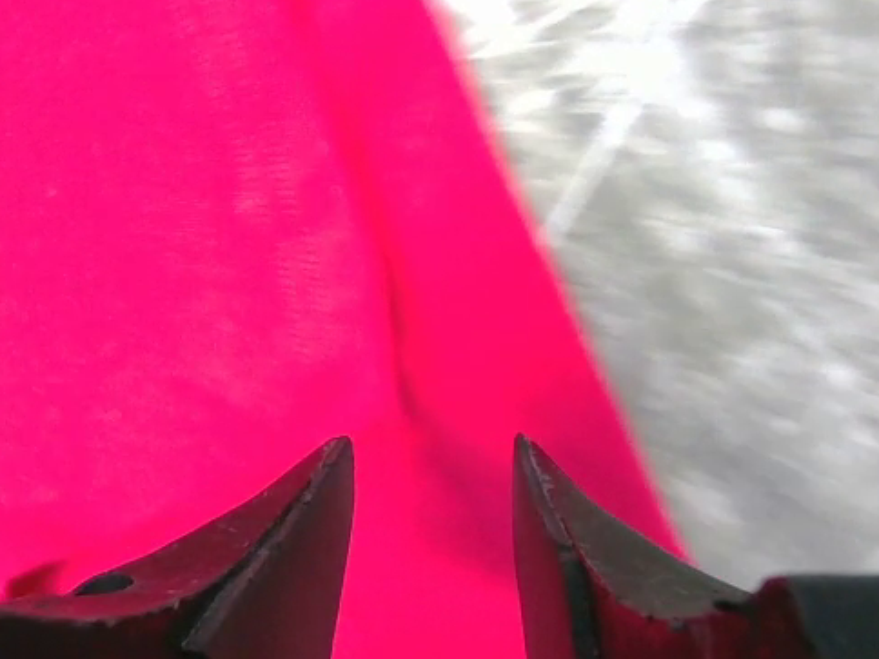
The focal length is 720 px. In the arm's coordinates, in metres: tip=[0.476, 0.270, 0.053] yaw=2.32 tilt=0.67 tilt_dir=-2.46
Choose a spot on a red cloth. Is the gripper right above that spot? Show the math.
Red cloth: at (193, 222)
Spot straight below the gripper: (429, 415)
Gap right in the picture ≈ -0.055 m
Gap up in the picture ≈ 0.048 m
Picture right, in the arm's axes = (cos(yaw), sin(yaw)) = (cos(2.32), sin(2.32)) = (-0.681, 0.732)
Picture up, in the arm's axes = (-sin(yaw), cos(yaw)) = (-0.732, -0.681)
Move = gap right × picture right + gap up × picture up = -0.055 × (-0.681, 0.732) + 0.048 × (-0.732, -0.681) = (0.002, -0.073) m
Goal = tip + move = (0.476, 0.270) + (0.002, -0.073) = (0.478, 0.197) m
Distance to move = √(0.002² + (-0.073)²) = 0.073 m
Lined up (within 0.02 m)? 0.073 ≥ 0.02, so no
